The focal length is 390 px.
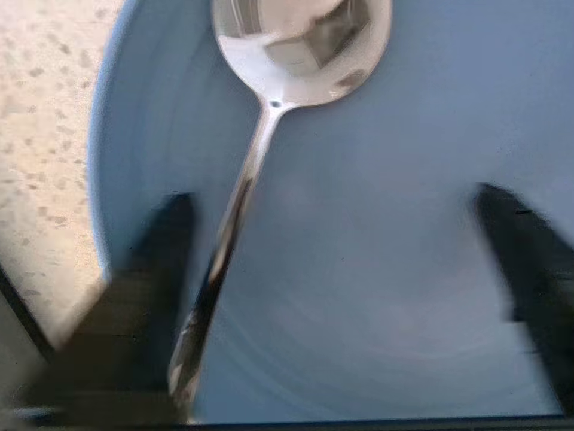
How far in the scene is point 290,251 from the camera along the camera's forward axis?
138 mm

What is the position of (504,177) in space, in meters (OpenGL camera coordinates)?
(0.077, 0.013, -0.133)

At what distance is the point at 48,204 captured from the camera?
13.5 cm

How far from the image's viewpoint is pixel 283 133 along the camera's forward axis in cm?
13.3

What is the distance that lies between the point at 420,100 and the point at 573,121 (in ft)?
0.176

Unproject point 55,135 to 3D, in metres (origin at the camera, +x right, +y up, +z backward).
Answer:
(-0.077, 0.027, -0.131)

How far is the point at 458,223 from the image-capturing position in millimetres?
137

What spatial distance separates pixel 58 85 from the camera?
129 mm

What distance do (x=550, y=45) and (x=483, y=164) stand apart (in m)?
0.042

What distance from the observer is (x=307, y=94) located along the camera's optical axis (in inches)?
4.88

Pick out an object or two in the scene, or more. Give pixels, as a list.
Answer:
- metal spoon (274, 90)

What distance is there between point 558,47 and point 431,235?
73mm

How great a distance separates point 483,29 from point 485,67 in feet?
0.038

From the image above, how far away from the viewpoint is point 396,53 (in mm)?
125

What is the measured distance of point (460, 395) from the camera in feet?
0.435
